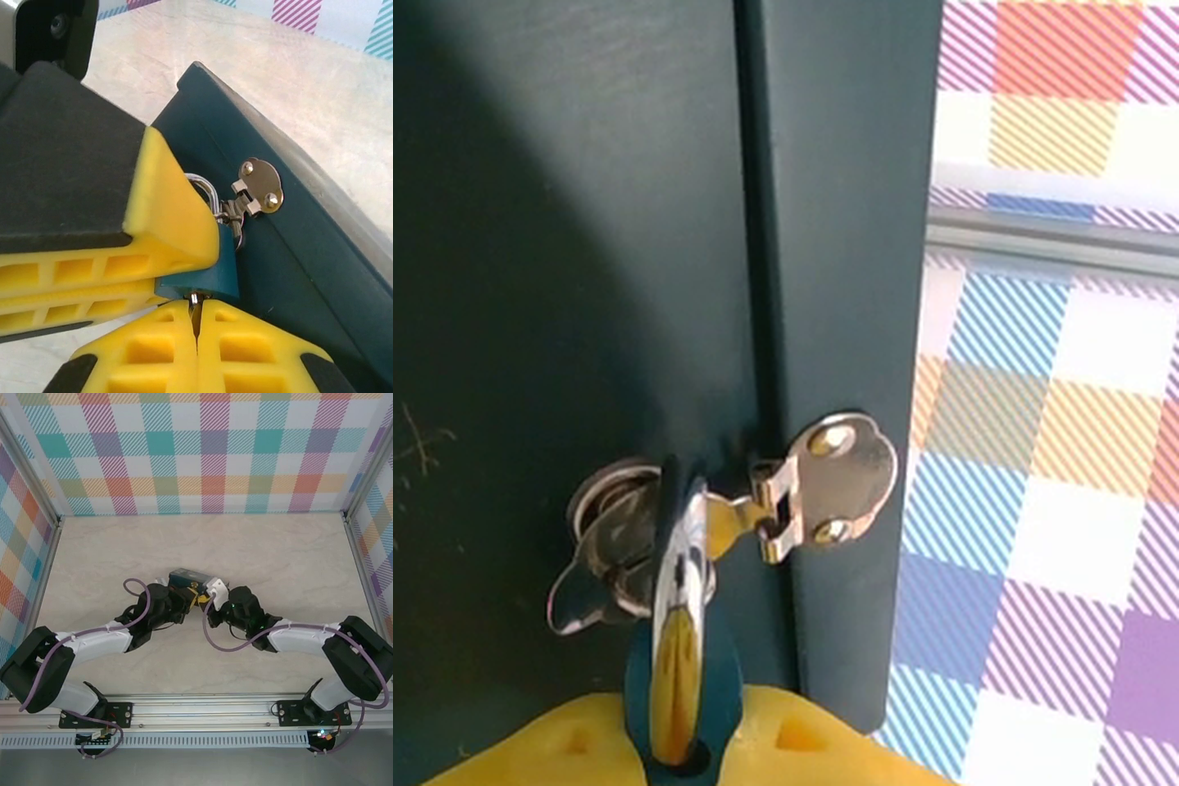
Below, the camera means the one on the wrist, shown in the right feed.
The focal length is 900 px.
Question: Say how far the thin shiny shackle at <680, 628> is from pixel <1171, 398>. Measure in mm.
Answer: roughly 759 mm

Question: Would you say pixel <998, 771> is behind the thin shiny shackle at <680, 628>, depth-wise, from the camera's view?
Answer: yes

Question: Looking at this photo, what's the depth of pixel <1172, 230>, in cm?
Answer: 77.8 cm from the camera.

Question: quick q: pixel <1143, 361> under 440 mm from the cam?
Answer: no

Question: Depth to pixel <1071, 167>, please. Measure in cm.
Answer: Roughly 73.6 cm from the viewpoint.

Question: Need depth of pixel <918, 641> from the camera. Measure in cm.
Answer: That's 71.5 cm.

